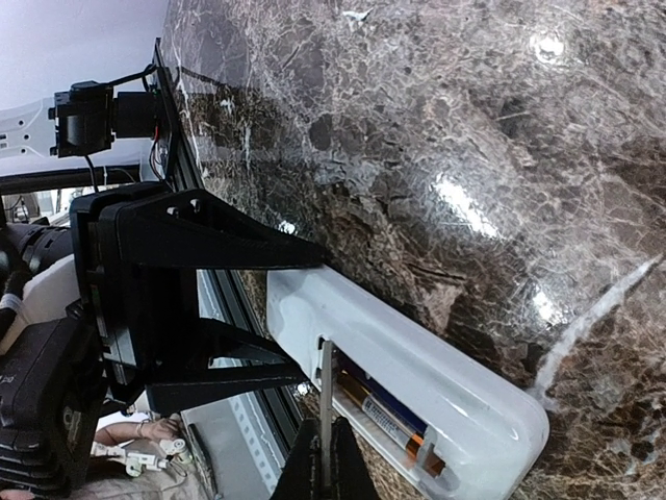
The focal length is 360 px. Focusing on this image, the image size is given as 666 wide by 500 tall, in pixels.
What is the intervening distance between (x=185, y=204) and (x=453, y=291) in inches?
4.50

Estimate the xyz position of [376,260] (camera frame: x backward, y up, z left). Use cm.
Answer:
(-12.6, -0.4, -1.9)

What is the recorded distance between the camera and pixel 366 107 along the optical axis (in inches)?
4.71

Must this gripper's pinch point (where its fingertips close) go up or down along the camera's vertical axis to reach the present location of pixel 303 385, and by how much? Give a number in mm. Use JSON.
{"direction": "down", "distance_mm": 20}

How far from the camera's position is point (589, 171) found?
6.3 cm

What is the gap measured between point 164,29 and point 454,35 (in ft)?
1.73

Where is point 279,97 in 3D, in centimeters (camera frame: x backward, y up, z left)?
(-17.0, 7.8, 2.2)

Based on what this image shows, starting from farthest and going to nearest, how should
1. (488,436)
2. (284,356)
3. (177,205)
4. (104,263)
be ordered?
1. (284,356)
2. (177,205)
3. (104,263)
4. (488,436)

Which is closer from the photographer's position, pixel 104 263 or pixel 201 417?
pixel 104 263

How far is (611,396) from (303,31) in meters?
0.18

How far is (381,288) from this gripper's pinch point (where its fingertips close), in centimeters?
5.4

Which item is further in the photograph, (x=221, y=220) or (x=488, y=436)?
(x=221, y=220)

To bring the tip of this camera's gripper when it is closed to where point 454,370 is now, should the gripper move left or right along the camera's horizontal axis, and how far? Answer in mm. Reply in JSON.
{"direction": "right", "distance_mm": 33}

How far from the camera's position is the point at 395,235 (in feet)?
0.38

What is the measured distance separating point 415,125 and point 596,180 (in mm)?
57

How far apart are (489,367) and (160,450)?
95.6 centimetres

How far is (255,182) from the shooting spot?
0.20 metres

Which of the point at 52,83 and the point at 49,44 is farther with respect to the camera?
the point at 52,83

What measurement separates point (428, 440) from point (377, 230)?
7.1cm

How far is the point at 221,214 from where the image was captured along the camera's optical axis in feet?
0.52

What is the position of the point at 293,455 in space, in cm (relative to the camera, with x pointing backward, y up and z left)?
(-7.1, -4.6, 0.7)

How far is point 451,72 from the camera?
3.50 inches

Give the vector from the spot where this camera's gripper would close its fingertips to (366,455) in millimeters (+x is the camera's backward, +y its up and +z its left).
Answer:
(-48, -40, -19)

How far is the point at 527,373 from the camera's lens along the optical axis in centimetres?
8.0

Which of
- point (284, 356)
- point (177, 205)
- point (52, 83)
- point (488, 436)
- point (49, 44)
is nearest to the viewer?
point (488, 436)

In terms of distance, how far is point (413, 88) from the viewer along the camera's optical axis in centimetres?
10.1

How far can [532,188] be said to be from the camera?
0.248 feet
